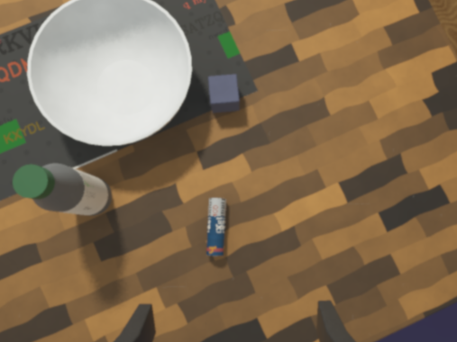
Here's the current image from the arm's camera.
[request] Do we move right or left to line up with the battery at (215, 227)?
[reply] Should be left.
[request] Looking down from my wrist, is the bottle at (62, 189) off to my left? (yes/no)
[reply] yes
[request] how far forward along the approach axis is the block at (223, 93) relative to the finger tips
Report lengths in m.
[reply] Looks like 0.337 m.
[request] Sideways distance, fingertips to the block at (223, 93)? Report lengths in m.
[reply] It's 0.026 m to the left.
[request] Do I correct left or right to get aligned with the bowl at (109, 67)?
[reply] From what I can see, left.
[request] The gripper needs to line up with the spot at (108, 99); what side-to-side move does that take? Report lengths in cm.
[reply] 17.6 cm to the left or so.
